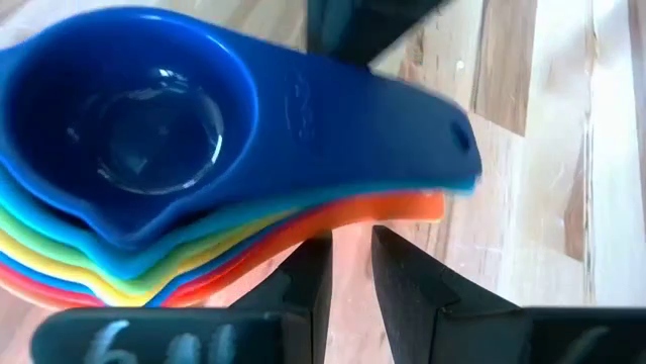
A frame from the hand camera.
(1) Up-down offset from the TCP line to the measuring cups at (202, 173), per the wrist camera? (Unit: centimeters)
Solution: 3.0 cm up
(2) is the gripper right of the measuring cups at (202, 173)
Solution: Yes
